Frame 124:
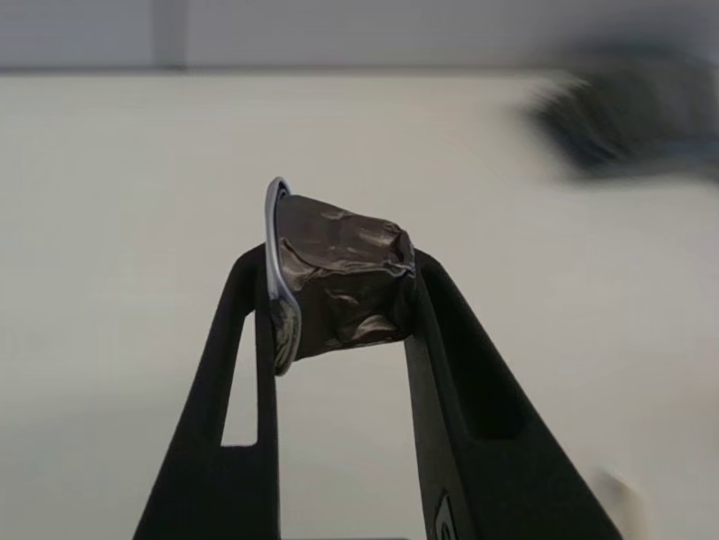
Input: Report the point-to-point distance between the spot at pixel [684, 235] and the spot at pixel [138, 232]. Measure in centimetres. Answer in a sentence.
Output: From the spot at pixel [684, 235] to the spot at pixel [138, 232] it is 40.3 cm.
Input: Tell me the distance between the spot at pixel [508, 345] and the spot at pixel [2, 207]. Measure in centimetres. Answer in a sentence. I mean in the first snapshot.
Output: The distance from the spot at pixel [508, 345] to the spot at pixel [2, 207] is 33.1 cm.
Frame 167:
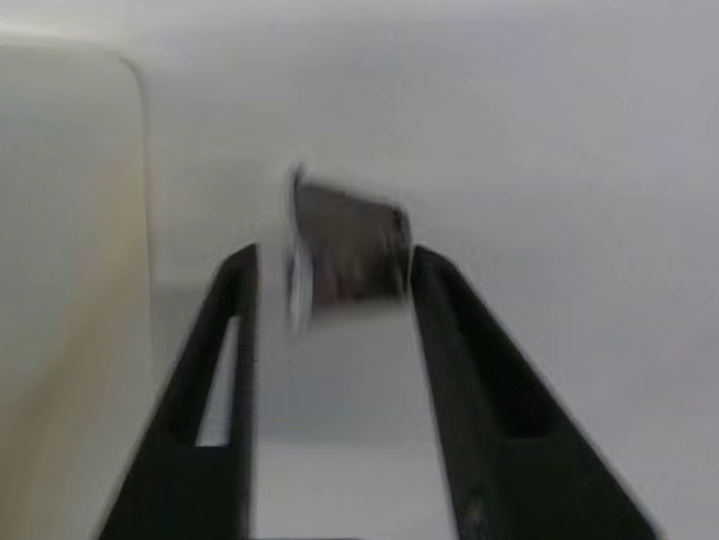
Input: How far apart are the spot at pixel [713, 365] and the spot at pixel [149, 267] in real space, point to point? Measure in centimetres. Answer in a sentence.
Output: The distance of the spot at pixel [713, 365] from the spot at pixel [149, 267] is about 16.4 cm.
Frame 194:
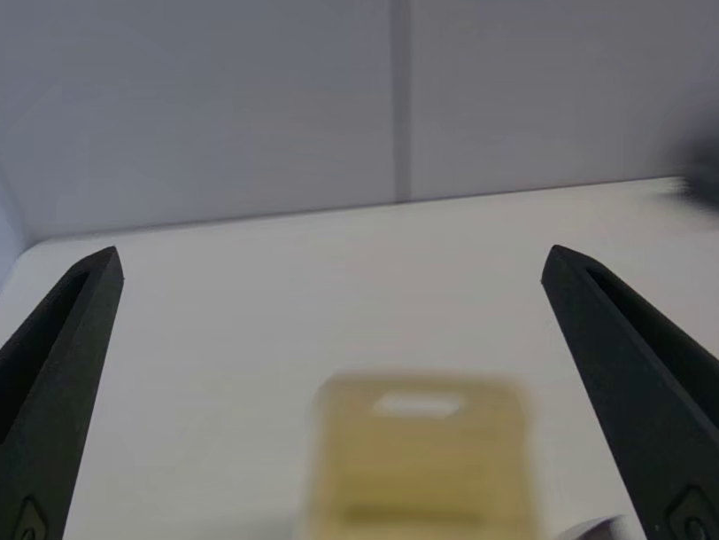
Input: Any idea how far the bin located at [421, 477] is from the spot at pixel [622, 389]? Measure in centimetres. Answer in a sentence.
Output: The bin located at [421, 477] and the spot at pixel [622, 389] sit about 24.0 cm from each other.
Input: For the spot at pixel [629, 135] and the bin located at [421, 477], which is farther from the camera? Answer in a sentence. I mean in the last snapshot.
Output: Looking at the spot at pixel [629, 135] and the bin located at [421, 477], the one further back is the spot at pixel [629, 135].
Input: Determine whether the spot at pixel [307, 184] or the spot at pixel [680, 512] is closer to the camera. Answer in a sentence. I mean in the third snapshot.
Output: Comparing the spot at pixel [307, 184] with the spot at pixel [680, 512], the nearer to the camera is the spot at pixel [680, 512].
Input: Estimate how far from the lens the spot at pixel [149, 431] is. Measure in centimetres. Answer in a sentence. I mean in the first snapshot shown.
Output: The range from the camera to the spot at pixel [149, 431] is 31.2 cm.
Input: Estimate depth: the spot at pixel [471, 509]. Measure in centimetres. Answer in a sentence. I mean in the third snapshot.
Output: The image puts the spot at pixel [471, 509] at a depth of 33.2 cm.
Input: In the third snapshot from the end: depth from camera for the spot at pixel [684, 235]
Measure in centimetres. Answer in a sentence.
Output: The image puts the spot at pixel [684, 235] at a depth of 46.6 cm.
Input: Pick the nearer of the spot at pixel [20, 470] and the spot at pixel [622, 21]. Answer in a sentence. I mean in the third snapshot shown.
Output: Of the spot at pixel [20, 470] and the spot at pixel [622, 21], the camera is closer to the spot at pixel [20, 470].
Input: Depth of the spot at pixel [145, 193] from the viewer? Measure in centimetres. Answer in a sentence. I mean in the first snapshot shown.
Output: Relative to the camera, the spot at pixel [145, 193] sits at a depth of 34.1 cm.
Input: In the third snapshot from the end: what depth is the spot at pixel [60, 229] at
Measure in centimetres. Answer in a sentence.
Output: Measured from the camera, the spot at pixel [60, 229] is 32.0 cm away.
